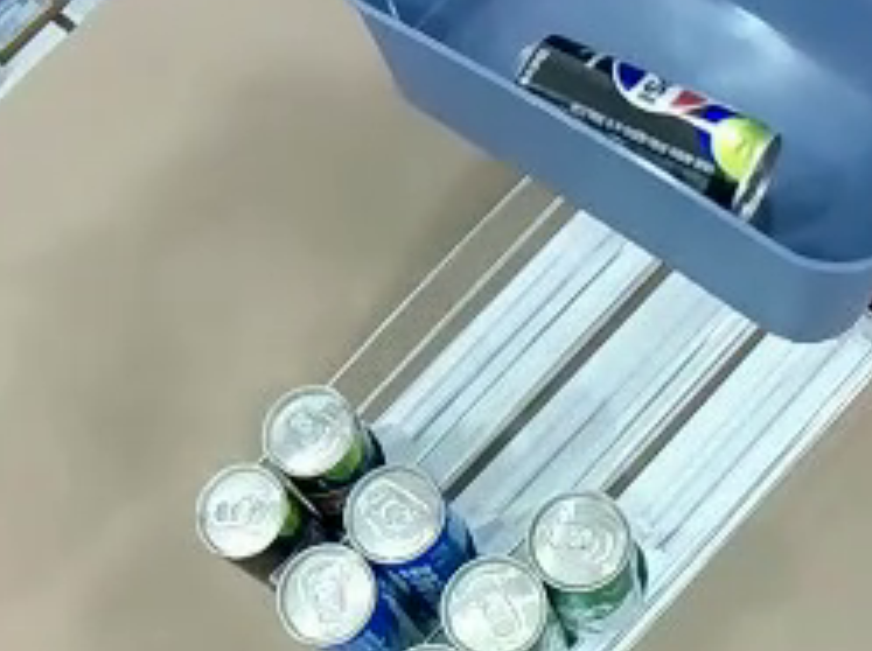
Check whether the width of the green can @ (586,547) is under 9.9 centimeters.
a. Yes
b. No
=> a.
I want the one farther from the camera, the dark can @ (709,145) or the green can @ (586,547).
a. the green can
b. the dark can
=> a.
